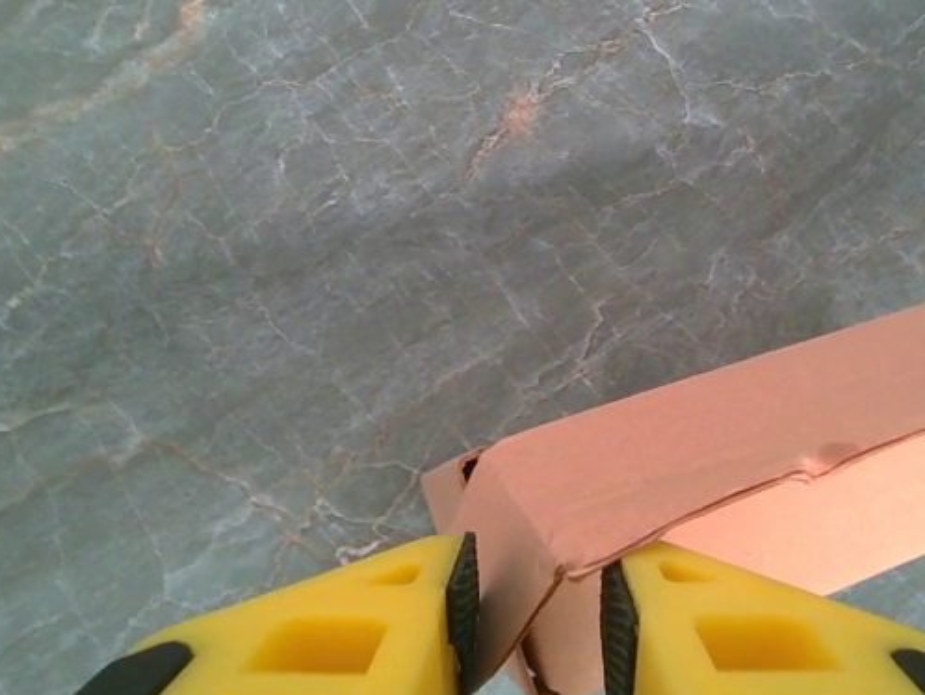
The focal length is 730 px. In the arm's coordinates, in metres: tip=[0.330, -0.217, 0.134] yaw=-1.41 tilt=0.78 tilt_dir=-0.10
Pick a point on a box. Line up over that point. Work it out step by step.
Box: pixel (818, 463)
Where the gripper would land: (538, 569)
Offset right in the picture ≈ 0.033 m
Offset up in the picture ≈ 0.013 m
Picture right, in the arm's axes = (cos(yaw), sin(yaw)) = (cos(-1.41), sin(-1.41)) = (0.160, -0.987)
Picture up, in the arm's axes = (-sin(yaw), cos(yaw)) = (0.987, 0.160)
Move = offset right × picture right + offset up × picture up = 0.033 × (0.160, -0.987) + 0.013 × (0.987, 0.160) = (0.018, -0.030) m
Goal = tip + move = (0.330, -0.217) + (0.018, -0.030) = (0.348, -0.247) m
Distance to move = √(0.018² + (-0.030)²) = 0.035 m
Lined up before moving (within 0.02 m)? 0.035 ≥ 0.02, so no
